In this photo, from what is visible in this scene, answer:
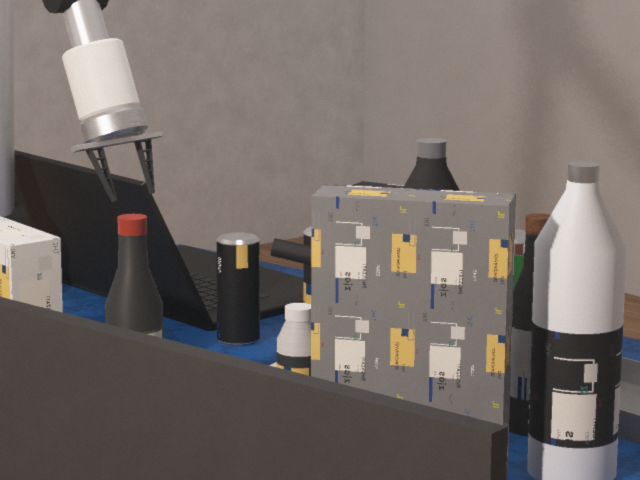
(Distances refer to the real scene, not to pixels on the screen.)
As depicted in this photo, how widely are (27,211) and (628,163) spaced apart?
9.239ft

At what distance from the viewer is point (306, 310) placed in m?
1.871

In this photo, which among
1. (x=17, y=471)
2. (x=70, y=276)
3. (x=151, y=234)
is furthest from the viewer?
(x=70, y=276)

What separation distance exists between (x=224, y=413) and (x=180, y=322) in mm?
904

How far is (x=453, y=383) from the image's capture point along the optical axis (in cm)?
166.2

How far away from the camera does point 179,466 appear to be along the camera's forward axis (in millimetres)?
1406

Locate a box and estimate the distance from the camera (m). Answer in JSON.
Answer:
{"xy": [415, 295], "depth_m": 1.651}

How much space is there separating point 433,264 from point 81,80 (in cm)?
50.8

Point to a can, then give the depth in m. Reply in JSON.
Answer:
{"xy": [238, 289], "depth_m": 2.135}

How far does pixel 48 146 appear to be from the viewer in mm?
4962

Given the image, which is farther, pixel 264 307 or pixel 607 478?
pixel 264 307

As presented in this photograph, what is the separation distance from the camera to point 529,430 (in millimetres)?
1729

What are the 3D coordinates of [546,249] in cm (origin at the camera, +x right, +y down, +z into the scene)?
(21.5, 0.9, 166.5)

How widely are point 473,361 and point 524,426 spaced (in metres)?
0.215

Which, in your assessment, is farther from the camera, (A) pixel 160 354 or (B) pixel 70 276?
(B) pixel 70 276

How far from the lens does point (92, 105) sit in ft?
6.312

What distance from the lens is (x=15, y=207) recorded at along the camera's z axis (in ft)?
7.415

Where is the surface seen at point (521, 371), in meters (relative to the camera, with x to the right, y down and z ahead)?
(0.211, 0.137, 1.829)

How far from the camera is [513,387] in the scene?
6.037 feet
